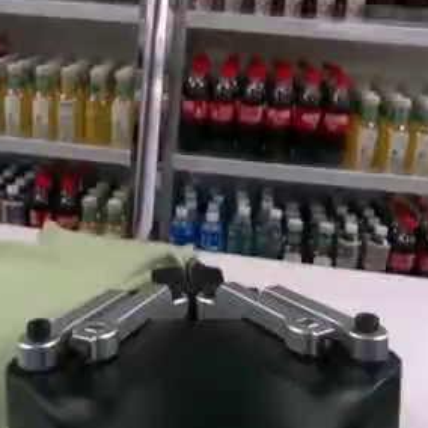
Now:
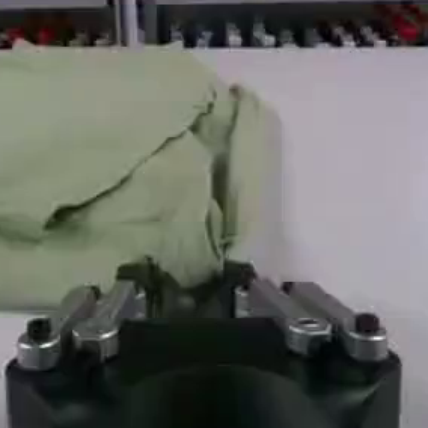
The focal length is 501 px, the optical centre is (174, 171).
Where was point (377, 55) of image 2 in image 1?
[366, 279]
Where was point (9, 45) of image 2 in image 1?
[34, 186]
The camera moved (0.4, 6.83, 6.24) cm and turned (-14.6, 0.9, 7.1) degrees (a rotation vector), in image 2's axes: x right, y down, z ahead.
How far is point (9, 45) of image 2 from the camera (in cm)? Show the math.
In image 1: (34, 186)
Lens distortion: small
Without the rotation = (34, 186) rotated by (14.6, -0.9, -7.1) degrees = (17, 75)
Disparity in y = 75 - 45 = 30 px
Pixels from centre = 75 - 171 = -96 px
Depth = (focal length * move down - pixels from centre * move ahead) / disparity = (501 * 6.83 - (-96) * 6.24) / 30 = (3421.83 - (-599.04)) / 30 = 4020.87 / 30 = 134.0 cm
